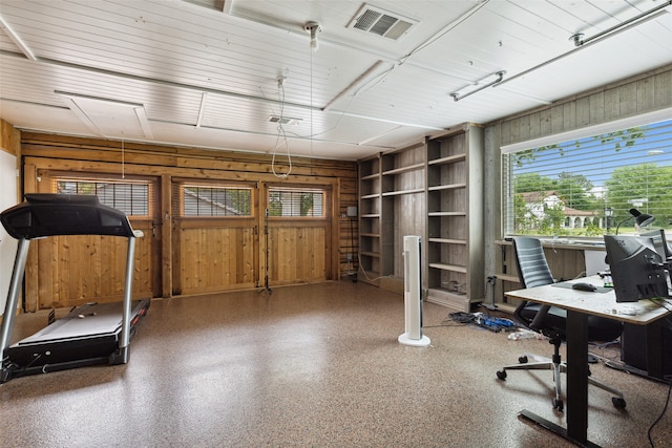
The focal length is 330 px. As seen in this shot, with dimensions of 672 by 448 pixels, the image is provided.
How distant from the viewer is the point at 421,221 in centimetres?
576

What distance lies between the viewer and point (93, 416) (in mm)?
2160

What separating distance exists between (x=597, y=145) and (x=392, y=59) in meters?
2.52

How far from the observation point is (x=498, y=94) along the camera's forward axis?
11.6 feet

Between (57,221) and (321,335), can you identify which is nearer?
(57,221)

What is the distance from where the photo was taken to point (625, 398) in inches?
90.0

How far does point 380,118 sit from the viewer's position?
14.1ft

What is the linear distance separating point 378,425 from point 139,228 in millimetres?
4973

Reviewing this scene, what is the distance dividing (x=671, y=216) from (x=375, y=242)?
470 centimetres

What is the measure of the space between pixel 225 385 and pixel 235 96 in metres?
2.78

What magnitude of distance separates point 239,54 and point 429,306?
4.03m

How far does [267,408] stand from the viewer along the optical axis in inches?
87.4

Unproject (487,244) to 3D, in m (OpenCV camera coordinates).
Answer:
(2.15, 0.30, 4.63)

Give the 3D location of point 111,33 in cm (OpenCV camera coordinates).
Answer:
(-158, -135, 230)

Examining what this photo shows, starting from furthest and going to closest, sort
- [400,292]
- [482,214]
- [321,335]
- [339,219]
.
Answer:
[339,219], [400,292], [482,214], [321,335]

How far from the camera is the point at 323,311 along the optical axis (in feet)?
15.4

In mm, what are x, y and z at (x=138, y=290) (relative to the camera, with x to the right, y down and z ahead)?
(-3254, 1087, 5371)

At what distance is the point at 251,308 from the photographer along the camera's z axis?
484cm

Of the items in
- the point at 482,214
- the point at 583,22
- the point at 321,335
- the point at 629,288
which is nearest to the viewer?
the point at 629,288

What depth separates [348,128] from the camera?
476 cm

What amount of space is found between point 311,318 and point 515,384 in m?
2.51

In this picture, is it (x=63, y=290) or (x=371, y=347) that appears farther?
(x=63, y=290)
